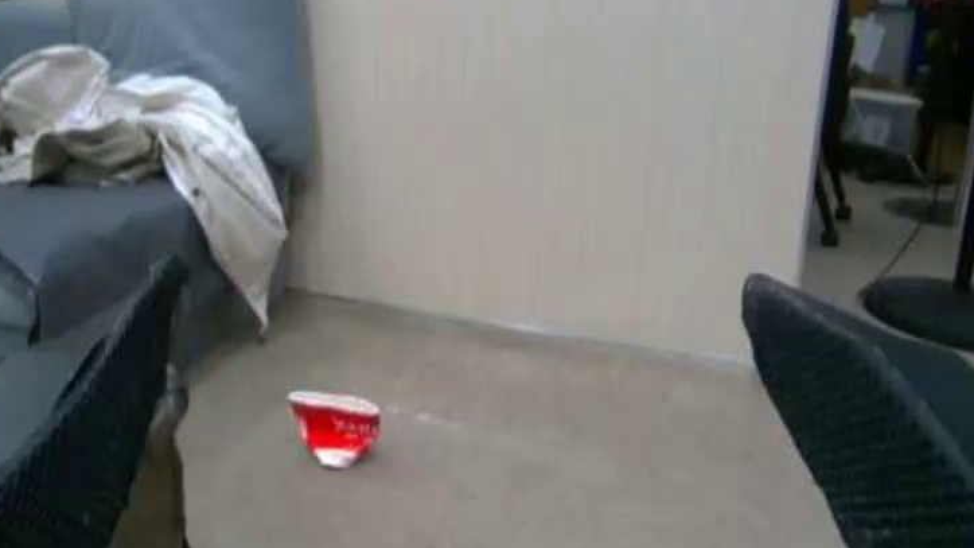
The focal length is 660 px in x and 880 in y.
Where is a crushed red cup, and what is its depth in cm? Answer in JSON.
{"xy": [335, 428], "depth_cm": 107.0}
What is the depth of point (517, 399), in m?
1.27
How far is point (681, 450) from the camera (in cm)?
111.3
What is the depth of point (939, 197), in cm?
279.2
